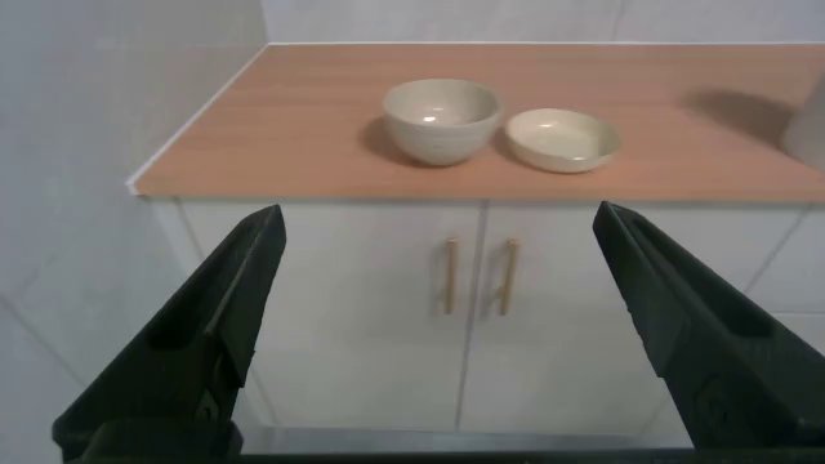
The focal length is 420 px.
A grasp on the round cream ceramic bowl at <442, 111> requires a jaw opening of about twelve centimetres.
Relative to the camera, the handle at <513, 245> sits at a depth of fifty-two centimetres.
